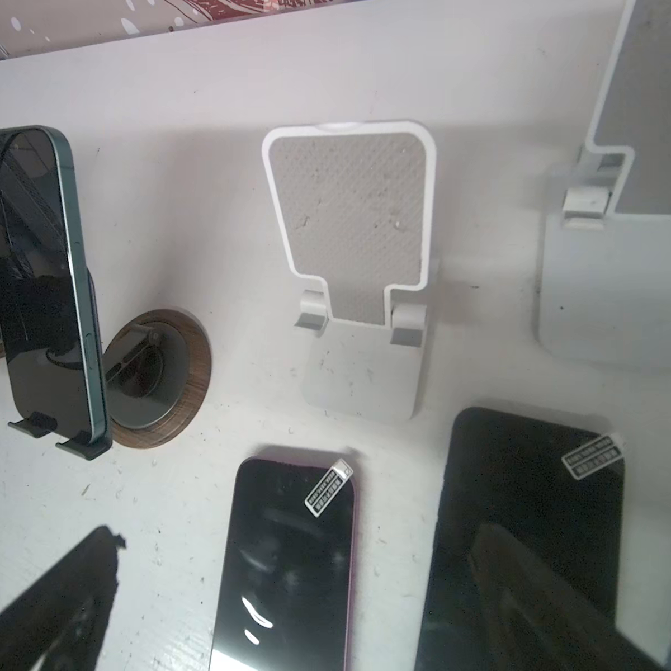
For the next grasp on the phone @ 32,278, shift left or shift right? Answer: left
The phone @ 32,278 — how far ahead of the fingertips along the approach axis in cm? Number only. Answer: 12.0
